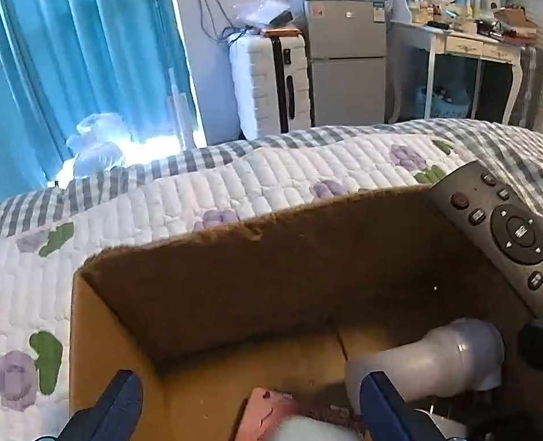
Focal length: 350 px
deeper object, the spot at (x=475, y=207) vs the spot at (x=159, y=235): spot at (x=159, y=235)
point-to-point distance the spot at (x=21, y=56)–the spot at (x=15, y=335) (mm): 1928
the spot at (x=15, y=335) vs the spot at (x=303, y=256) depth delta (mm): 41
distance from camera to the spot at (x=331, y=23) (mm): 1421
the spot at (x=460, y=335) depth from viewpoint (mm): 175
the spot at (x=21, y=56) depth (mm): 1397
